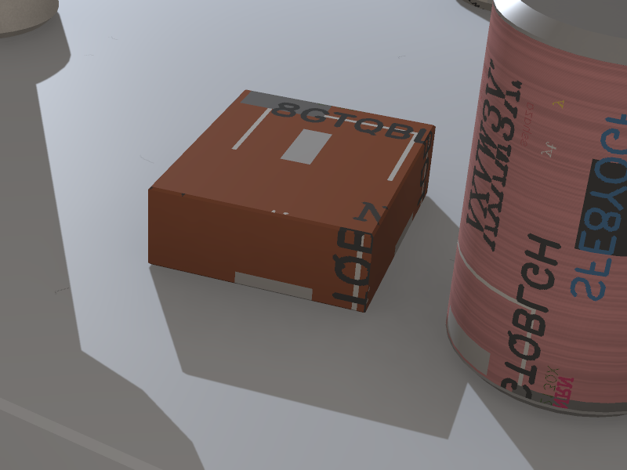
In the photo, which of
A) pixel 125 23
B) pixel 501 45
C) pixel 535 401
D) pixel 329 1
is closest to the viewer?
pixel 501 45

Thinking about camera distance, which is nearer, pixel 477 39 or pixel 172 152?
pixel 172 152

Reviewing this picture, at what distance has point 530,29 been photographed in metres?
0.29

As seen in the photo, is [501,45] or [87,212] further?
[87,212]

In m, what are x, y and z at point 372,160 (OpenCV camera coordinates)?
(0.020, -0.025, 0.404)

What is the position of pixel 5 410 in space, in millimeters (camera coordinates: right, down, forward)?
(-83, 47, 325)

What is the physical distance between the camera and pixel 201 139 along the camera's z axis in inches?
16.10

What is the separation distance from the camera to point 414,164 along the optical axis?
0.41 metres

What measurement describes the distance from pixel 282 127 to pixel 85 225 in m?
0.08

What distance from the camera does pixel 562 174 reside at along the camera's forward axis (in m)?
0.30

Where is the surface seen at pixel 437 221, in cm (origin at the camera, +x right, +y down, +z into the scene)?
(4.4, -0.5, 43.0)

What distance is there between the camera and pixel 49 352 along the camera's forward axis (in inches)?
13.62

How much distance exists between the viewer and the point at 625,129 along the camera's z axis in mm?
290

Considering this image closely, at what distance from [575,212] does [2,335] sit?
0.17 meters

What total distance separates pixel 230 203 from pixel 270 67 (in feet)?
0.61

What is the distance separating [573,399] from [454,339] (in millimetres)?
40

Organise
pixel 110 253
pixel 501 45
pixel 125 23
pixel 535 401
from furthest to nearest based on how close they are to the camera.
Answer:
pixel 125 23, pixel 110 253, pixel 535 401, pixel 501 45

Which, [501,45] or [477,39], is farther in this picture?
[477,39]

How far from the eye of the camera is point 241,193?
377 millimetres

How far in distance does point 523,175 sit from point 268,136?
5.04 inches

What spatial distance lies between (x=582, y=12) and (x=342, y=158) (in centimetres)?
12.4

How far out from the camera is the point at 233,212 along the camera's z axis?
14.63 inches

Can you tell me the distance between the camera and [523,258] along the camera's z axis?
317 millimetres
